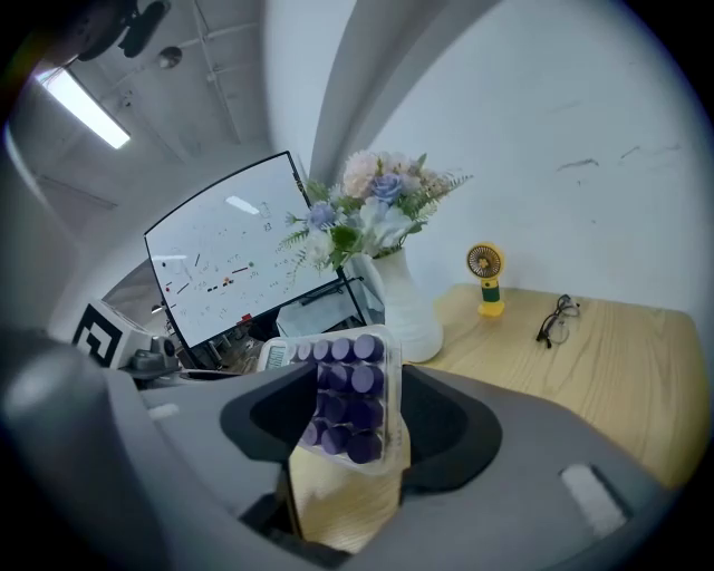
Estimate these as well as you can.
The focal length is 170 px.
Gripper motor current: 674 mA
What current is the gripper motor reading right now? The gripper motor current reads 674 mA.
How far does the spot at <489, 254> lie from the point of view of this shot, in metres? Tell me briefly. In camera coordinates, the spot at <489, 254> has a depth of 0.267 m.
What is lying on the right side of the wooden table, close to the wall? It is a pair of glasses with dark frames.
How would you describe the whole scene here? This is a wide, fisheye view of an indoor room with white walls, a bright ceiling light and a whiteboard with marks on it. In front, a grey and black gripper holds a clear package of purple cylinders. Beyond it, a light wooden table holds a white vase of pastel flowers and a few small items.
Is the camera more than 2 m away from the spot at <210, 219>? no
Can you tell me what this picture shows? A gripper is holding a clear plastic package of purple cylindrical items near a wooden table, with a vase of flowers and a whiteboard beyond it.
